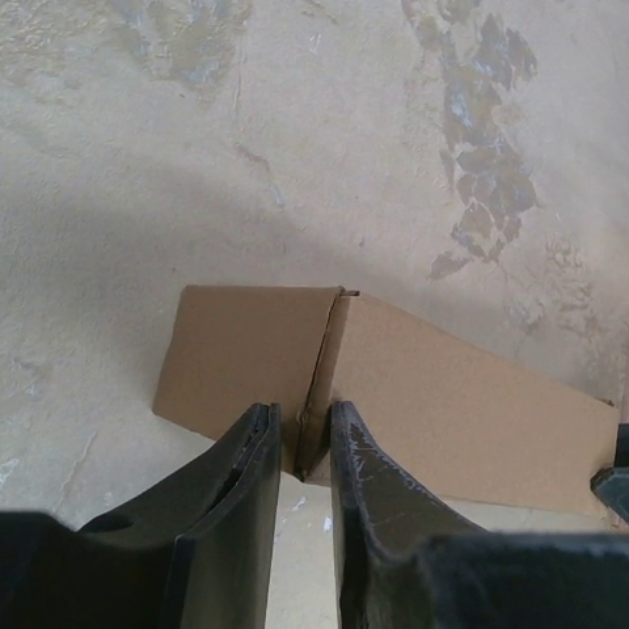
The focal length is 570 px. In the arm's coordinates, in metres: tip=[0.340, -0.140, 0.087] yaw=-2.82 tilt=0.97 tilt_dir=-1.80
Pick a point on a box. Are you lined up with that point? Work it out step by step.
Box: at (450, 393)
Spot straight below the gripper: (302, 414)
Error right in the image ≈ 0.053 m
Error up in the image ≈ 0.000 m
Image right, in the arm's axes = (cos(yaw), sin(yaw)) = (cos(-2.82), sin(-2.82)) = (-0.949, -0.316)
Image up, in the arm's axes = (-sin(yaw), cos(yaw)) = (0.316, -0.949)
Move = error right × image right + error up × image up = 0.053 × (-0.949, -0.316) + 0.000 × (0.316, -0.949) = (-0.050, -0.017) m
Goal = tip + move = (0.340, -0.140) + (-0.050, -0.017) = (0.290, -0.157) m
Length of the move = √((-0.050)² + (-0.017)²) = 0.053 m
Lined up (within 0.02 m)? 0.053 ≥ 0.02, so no
